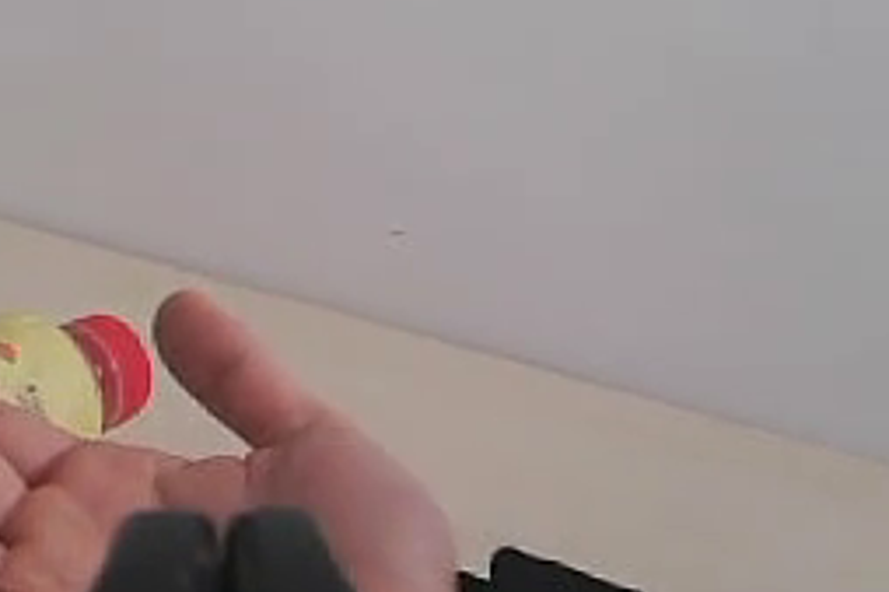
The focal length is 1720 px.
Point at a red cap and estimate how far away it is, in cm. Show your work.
Pixel: (120, 362)
Edge pixels: (99, 318), (137, 412)
Apparent size = √((137 - 99)² + (412 - 318)²) = 101 px
Actual size ≈ 3.6 cm
Distance from the camera = focal length · actual size / apparent size = 1720 · 3.6 / 101 = 61.3 cm
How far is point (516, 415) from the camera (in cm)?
69.4
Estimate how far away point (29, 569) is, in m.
0.34
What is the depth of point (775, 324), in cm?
69.9
